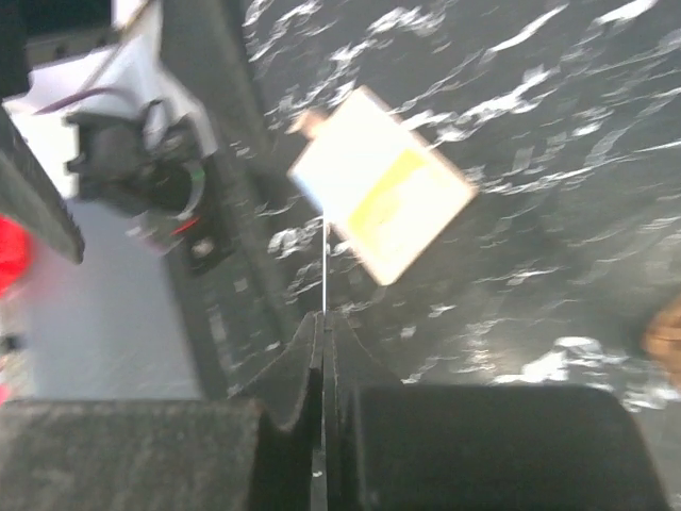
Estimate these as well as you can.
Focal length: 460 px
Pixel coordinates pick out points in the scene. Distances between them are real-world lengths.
Measured point to point, point (448,299) and point (16,175) are 29.5 cm apart.
Of point (54,350) and point (59,53), the one sitting further away is point (54,350).
In camera coordinates, point (448,299) has a depth of 36.2 cm.
Of point (54,55) and point (16,175), the shallower in depth is point (16,175).
Point (408,374) sits 37.2 cm from the camera.
The actual distance between point (408,374) and point (54,55) is close to 31.0 cm.
Point (597,59) is at a depth of 32.4 cm.
